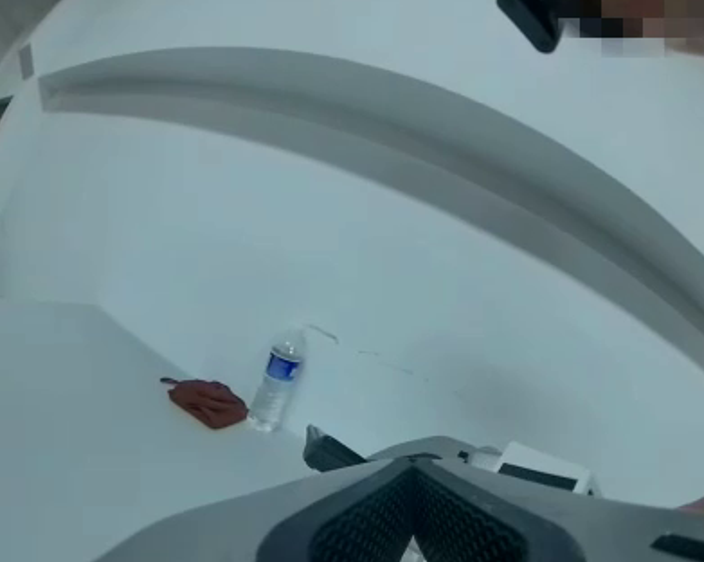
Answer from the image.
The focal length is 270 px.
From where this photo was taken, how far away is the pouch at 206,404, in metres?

0.460 metres.

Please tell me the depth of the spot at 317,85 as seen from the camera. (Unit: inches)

21.3 inches.

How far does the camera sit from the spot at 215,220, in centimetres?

61.5 centimetres.

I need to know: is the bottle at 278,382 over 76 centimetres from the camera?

Nope.

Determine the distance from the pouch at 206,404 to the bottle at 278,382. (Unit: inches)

5.8 inches.

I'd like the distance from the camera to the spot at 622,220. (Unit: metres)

0.369 metres.

